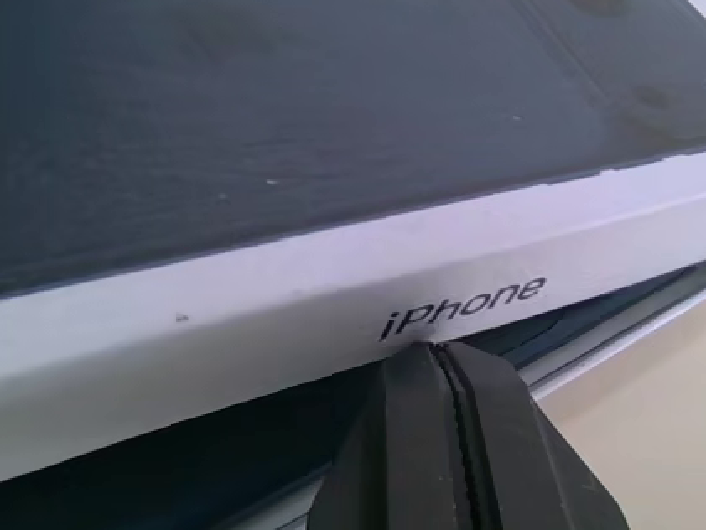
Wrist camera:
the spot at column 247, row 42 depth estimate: 10.1 centimeters
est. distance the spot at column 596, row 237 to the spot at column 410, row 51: 4.2 centimeters
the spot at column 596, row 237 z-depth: 10.0 centimeters
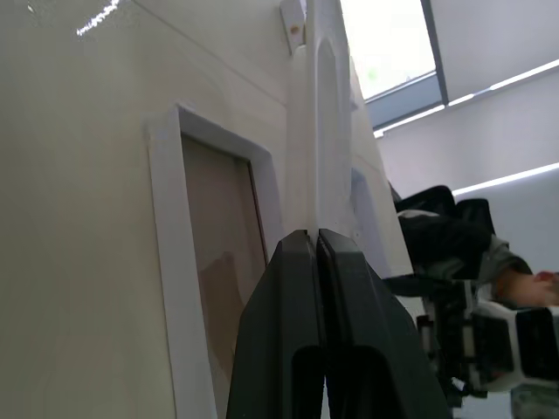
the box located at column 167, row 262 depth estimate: 16.1 centimeters
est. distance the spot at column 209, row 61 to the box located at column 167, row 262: 15.8 centimeters
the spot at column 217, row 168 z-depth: 21.7 centimeters
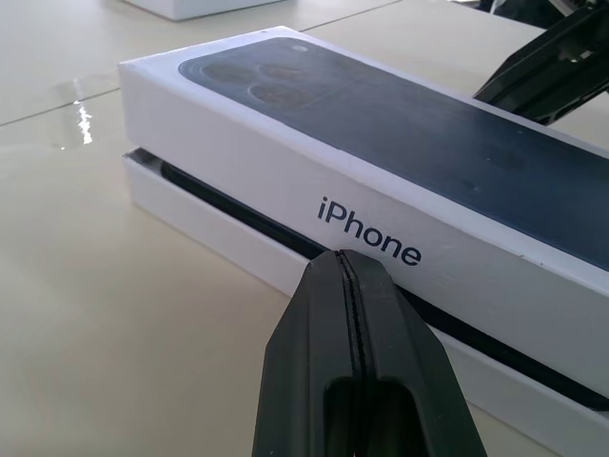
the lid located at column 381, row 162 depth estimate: 9.3 centimeters
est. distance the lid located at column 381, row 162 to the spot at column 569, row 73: 11.1 centimeters
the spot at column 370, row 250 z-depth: 9.4 centimeters
